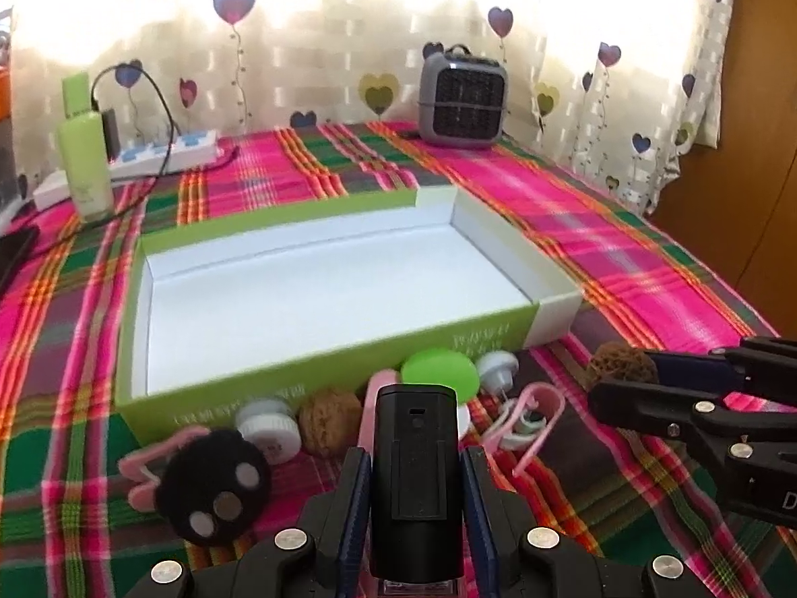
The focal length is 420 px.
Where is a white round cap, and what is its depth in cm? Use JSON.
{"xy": [270, 431], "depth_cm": 15.1}
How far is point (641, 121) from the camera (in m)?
0.753
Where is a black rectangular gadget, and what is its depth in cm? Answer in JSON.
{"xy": [415, 482], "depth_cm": 10.8}
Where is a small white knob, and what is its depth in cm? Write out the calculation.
Location: (499, 367)
Opposite edges: (497, 350), (497, 396)
Span in the image = 396 - 350 = 46 px
Physical span ≈ 2.2 cm
Distance = focal length × physical span / span in the image = 420 × 2.2 / 46 = 20.1 cm
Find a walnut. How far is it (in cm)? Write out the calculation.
Location: (329, 421)
Opposite edges: (320, 456), (335, 388)
Span in the image = √((335 - 320)² + (456 - 388)²) = 70 px
Physical span ≈ 2.9 cm
Distance = focal length × physical span / span in the image = 420 × 2.9 / 70 = 17.4 cm
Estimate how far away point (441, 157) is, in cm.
47.1
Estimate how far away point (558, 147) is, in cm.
74.2
